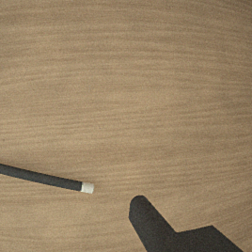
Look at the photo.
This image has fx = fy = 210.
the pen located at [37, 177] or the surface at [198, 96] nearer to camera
the pen located at [37, 177]
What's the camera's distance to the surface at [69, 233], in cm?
22.5 centimetres
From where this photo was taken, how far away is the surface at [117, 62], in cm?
21.6 centimetres
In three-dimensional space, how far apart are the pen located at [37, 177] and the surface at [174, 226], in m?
0.192 metres
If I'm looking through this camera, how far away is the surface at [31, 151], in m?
0.201 metres
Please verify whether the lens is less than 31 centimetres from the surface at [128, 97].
yes
